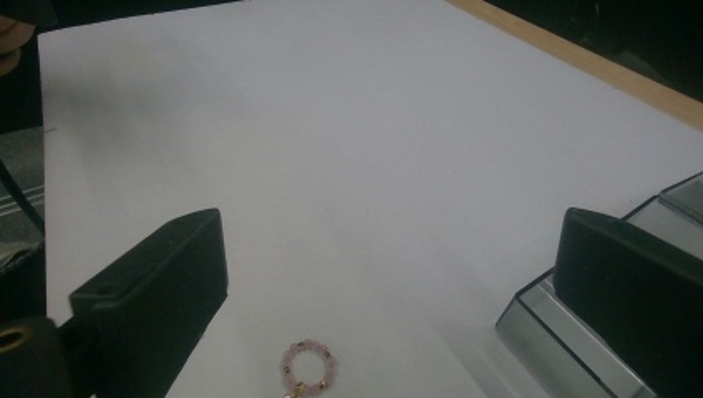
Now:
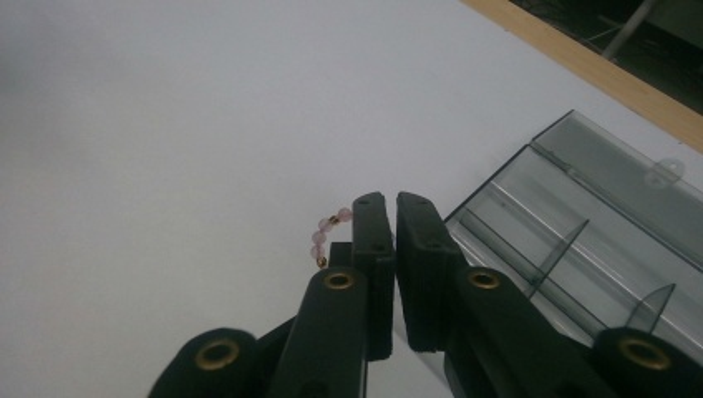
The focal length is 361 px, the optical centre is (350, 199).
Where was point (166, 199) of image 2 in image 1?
[257, 221]
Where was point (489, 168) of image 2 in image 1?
hidden
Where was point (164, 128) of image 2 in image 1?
[264, 157]
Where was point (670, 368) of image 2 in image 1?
on the gripper
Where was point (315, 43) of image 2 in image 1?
[411, 93]
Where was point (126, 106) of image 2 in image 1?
[234, 137]
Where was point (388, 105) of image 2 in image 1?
[484, 152]
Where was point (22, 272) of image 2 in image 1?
hidden
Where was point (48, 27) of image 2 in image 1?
[185, 73]
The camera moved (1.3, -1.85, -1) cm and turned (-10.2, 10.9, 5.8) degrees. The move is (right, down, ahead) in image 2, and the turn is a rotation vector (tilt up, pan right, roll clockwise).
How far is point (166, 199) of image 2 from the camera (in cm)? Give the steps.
In image 1: (257, 221)
Lens distortion: small
With the camera's turn undone = (257, 221) rotated by (10.2, -10.9, -5.8) degrees = (178, 169)
Disparity in y = 169 - 199 = -30 px
Pixels from centre = 169 - 199 = -30 px
Depth = (focal length × move down - pixels from centre × move ahead) / disparity = (361 × (-1.85) - (-30) × (-1)) / (-30) = (-667.85 - 30) / (-30) = -697.85 / (-30) = 23.3 cm
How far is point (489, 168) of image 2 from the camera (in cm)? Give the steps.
In image 1: hidden, so can't triangulate
Depth by eye ≈ 27.7 cm
